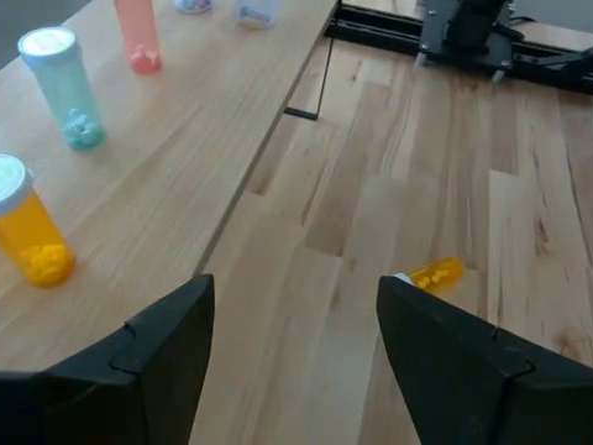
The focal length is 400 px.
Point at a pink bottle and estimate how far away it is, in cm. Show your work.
Position in the image: (145, 57)
Opposite edges: (124, 38), (156, 33)
Size in pixels = sqrt((156 - 124)^2 + (38 - 33)^2) = 32 px
True size: about 2.2 cm
Distance from the camera = focal length * true size / size in pixels = 400 * 2.2 / 32 = 27.5 cm
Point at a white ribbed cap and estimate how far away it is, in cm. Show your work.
Position in the image: (48, 47)
Opposite edges: (20, 52), (75, 40)
Size in pixels = sqrt((75 - 20)^2 + (52 - 40)^2) = 56 px
True size: about 2.7 cm
Distance from the camera = focal length * true size / size in pixels = 400 * 2.7 / 56 = 19.3 cm
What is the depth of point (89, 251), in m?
0.20
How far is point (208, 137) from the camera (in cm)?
25.1
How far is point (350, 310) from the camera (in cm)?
34.5
